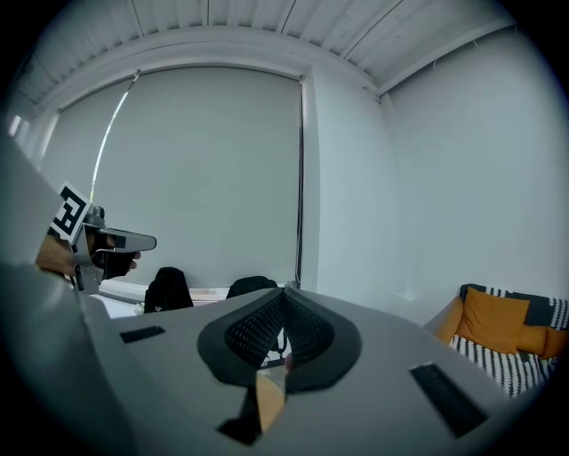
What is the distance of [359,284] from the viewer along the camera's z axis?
2.930 feet

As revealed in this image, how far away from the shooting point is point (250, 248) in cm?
87.3

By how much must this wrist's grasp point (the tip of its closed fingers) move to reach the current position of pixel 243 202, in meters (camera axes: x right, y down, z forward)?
(-0.266, -0.200, 0.742)

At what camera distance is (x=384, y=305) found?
103.4 centimetres

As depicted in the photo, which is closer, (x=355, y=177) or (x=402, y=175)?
(x=355, y=177)

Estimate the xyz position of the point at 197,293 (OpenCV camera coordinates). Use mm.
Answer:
(-638, 499, 823)

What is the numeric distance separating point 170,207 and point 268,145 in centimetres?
78.5

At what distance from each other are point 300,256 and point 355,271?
413 mm

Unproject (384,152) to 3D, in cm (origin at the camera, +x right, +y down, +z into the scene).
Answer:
(93.7, -68.3, 100.9)

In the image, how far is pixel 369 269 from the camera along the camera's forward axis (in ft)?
3.023

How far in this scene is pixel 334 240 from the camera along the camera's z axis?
2.624ft

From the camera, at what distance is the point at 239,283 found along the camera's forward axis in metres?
0.751

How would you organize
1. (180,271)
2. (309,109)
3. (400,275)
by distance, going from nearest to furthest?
(180,271) < (309,109) < (400,275)

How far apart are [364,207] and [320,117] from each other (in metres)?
0.707

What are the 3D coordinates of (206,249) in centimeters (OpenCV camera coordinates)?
(-49.7, 15.6, 77.8)

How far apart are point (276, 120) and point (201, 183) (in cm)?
73.8

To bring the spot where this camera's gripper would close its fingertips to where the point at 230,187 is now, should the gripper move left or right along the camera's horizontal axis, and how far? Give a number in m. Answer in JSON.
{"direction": "left", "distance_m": 0.343}

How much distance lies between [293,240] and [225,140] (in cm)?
86.0

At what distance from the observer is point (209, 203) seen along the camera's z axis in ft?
2.547

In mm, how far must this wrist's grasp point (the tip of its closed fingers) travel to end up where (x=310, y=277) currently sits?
748

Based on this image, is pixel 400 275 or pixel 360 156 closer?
pixel 360 156

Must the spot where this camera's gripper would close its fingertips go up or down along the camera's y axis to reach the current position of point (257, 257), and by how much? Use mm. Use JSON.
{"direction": "down", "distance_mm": 169}

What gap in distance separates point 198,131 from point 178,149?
0.184 m

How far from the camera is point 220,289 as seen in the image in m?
0.813

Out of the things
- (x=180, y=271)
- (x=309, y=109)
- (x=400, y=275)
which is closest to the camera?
(x=180, y=271)

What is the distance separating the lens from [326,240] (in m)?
0.781

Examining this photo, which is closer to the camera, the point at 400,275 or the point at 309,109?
the point at 309,109
